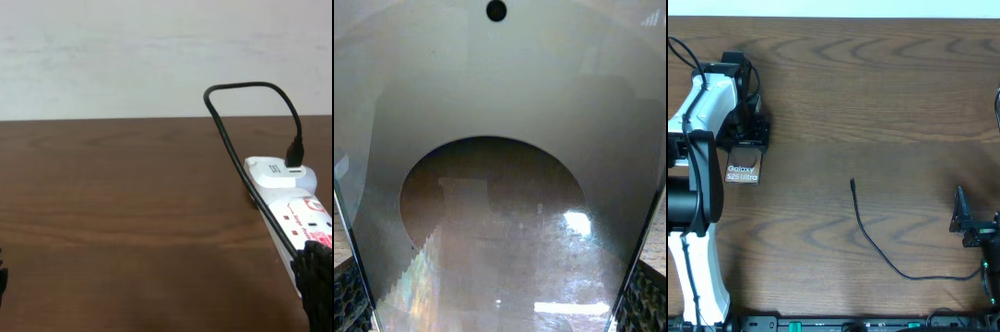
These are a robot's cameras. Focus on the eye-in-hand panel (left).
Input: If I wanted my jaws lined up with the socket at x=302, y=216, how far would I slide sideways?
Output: right by 16.4 centimetres
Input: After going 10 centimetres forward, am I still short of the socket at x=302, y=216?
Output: yes
